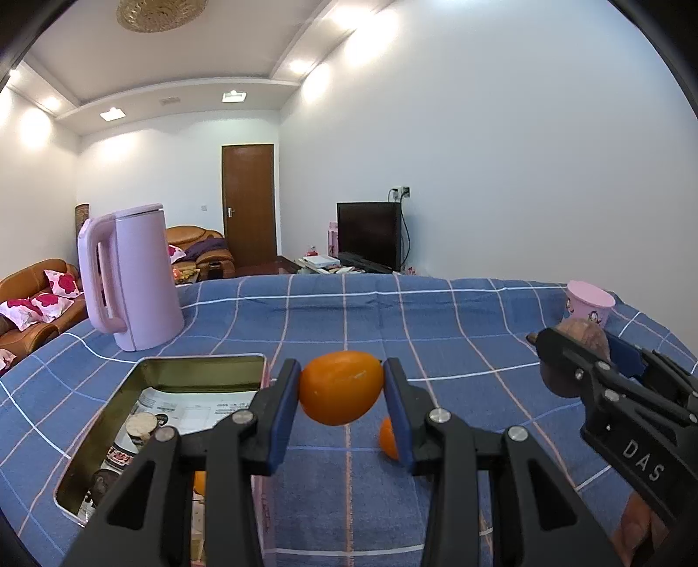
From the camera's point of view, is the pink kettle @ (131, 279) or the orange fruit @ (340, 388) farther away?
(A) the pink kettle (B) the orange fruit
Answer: (A) the pink kettle
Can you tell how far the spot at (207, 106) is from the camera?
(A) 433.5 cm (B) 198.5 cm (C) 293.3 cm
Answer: (C) 293.3 cm
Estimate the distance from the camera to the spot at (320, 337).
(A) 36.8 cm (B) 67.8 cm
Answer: (A) 36.8 cm
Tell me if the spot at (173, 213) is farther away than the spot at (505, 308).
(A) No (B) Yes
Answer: (B) Yes
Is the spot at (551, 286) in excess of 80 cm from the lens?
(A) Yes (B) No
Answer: (B) No
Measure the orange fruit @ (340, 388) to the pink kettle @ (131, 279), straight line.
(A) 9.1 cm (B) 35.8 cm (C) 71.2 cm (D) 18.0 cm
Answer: (B) 35.8 cm
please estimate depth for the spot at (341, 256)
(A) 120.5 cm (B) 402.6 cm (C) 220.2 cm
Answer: (C) 220.2 cm
